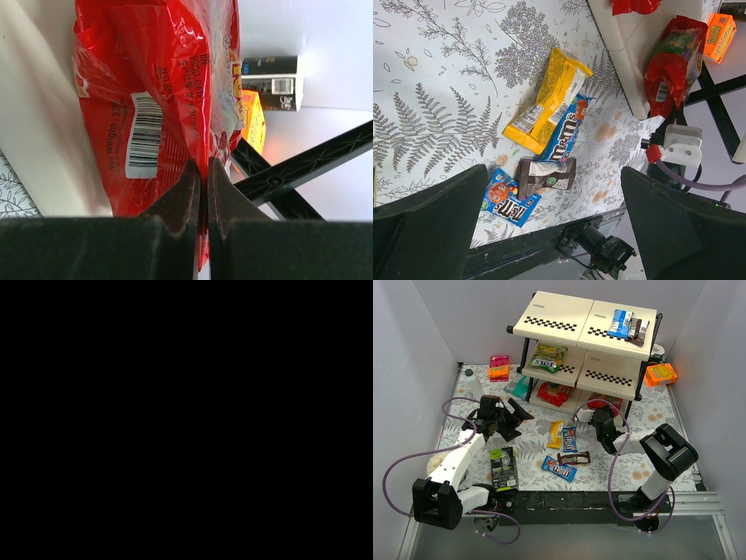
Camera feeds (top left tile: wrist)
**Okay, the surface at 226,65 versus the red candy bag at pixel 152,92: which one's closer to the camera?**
It's the red candy bag at pixel 152,92.

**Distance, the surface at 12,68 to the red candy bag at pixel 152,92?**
Around 59mm.

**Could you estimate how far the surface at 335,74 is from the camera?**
That's 551mm.

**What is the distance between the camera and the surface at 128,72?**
Looks like 140mm.

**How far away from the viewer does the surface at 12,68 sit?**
127mm from the camera.

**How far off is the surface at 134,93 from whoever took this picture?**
146mm or so.

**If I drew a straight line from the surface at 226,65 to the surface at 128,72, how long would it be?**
Around 67mm, point to point.

